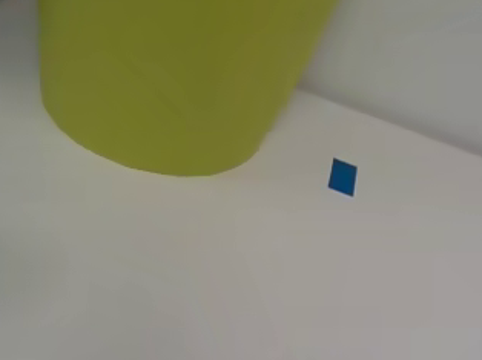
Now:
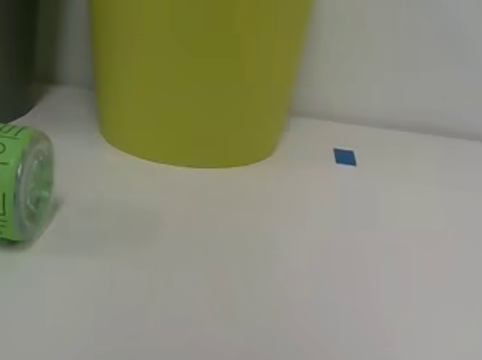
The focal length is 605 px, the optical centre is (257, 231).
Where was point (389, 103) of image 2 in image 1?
[423, 101]
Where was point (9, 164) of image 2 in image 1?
out of view
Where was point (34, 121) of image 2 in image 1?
out of view
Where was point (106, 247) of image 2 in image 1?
out of view
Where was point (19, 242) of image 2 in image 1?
out of view
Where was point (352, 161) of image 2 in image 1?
[350, 185]
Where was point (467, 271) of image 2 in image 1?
out of view
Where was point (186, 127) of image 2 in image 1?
[135, 123]
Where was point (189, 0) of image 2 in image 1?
out of view
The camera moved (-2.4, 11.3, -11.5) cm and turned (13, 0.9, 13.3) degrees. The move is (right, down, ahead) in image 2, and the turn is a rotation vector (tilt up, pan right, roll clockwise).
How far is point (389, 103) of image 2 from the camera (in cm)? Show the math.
Same point in image 1: (423, 101)
Lens distortion: small
Corrected for the turn = (423, 101) rotated by (-13, -0.9, -13.3) degrees = (391, 207)
Shift in y = 207 - 103 = 104 px
Pixels from centre = 207 - 231 = -24 px
Depth = (focal length * move down - pixels from centre * move ahead) / shift = (605 * 11.3 - (-24) * (-11.5)) / 104 = (6836.5 - 276) / 104 = 6560.5 / 104 = 63.1 cm
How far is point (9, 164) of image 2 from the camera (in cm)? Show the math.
Same point in image 1: out of view, so can't triangulate
Estimated depth ≈ 30.9 cm
